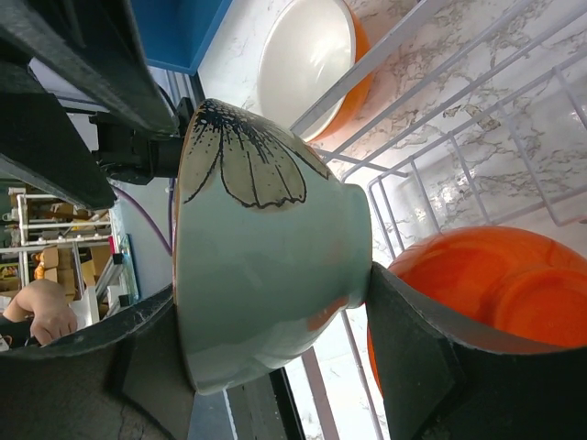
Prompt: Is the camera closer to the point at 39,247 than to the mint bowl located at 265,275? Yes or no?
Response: no

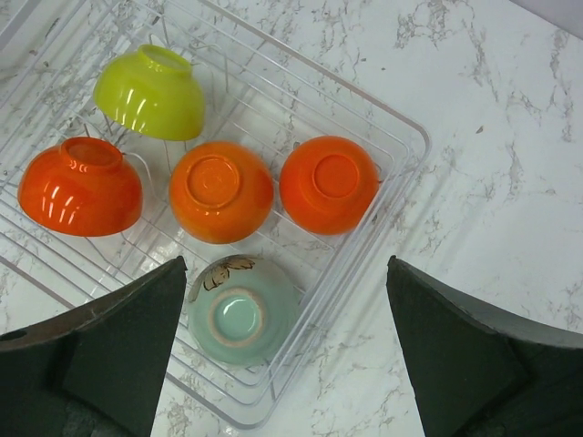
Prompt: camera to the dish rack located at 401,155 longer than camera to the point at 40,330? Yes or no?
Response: yes

